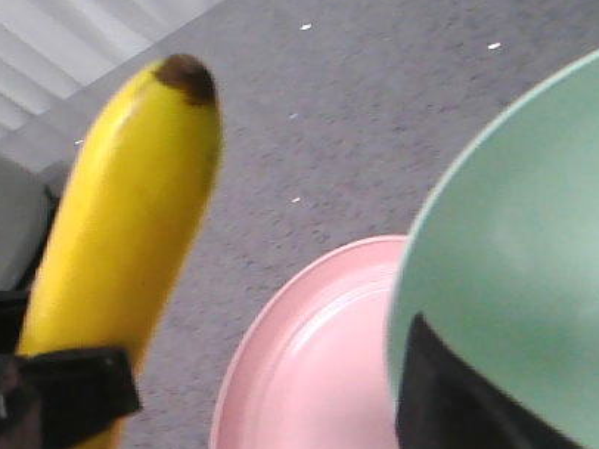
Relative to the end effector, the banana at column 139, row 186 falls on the left.
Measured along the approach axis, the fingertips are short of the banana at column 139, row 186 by 0.07 metres.
